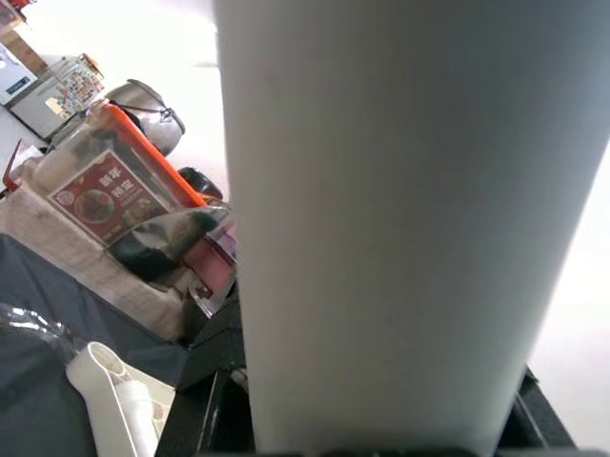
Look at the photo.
[INFO] the spot at <352, 143> camera distance: 4.6 centimeters.
[INFO] lens-to-spot at <37, 235> distance: 86.6 centimeters.
[INFO] distance camera to the spot at <87, 145>: 90.7 centimeters.
[INFO] camera range to the spot at <184, 397>: 7.0 centimeters.
[INFO] the spot at <87, 145> → the spot at <352, 143> length: 102.6 centimeters.
